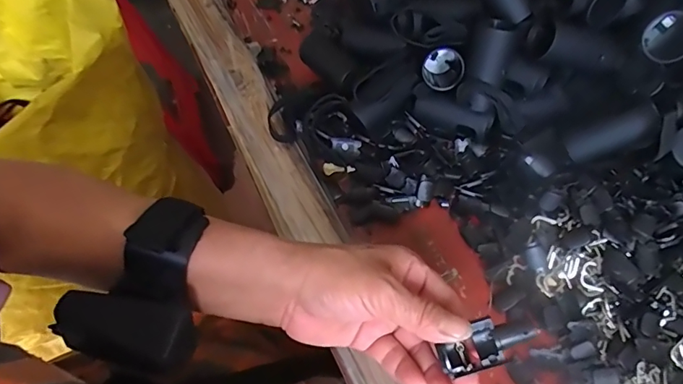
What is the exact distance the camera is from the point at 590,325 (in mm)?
298

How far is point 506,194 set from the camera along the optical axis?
1.122 ft

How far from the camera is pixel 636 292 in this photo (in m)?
0.295

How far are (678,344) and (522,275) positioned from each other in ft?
0.336

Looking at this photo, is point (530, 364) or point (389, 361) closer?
point (389, 361)

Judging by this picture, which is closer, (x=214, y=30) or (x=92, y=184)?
(x=92, y=184)

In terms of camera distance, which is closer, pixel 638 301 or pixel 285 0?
pixel 638 301

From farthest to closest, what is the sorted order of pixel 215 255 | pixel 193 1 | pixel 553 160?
pixel 193 1 → pixel 553 160 → pixel 215 255

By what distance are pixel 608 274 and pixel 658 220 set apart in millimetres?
54

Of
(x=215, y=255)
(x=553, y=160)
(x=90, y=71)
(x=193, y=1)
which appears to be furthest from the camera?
(x=193, y=1)

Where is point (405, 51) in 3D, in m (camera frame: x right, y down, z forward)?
(0.051, -0.112, 0.358)

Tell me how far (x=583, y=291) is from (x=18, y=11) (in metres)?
0.641

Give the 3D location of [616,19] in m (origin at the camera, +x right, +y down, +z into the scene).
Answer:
(0.197, -0.123, 0.315)

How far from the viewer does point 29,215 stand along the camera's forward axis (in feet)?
0.816

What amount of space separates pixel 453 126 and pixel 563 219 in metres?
0.108

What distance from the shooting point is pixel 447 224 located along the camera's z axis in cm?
34.6

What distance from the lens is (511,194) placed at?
1.121 ft

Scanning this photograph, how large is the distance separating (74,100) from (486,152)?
1.136 feet

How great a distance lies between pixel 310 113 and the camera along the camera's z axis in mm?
364

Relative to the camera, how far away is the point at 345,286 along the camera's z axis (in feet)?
0.778

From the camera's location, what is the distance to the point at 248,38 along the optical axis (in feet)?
1.439

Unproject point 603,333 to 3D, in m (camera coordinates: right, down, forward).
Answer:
(0.177, 0.096, 0.301)

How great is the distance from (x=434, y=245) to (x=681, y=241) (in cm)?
16.7
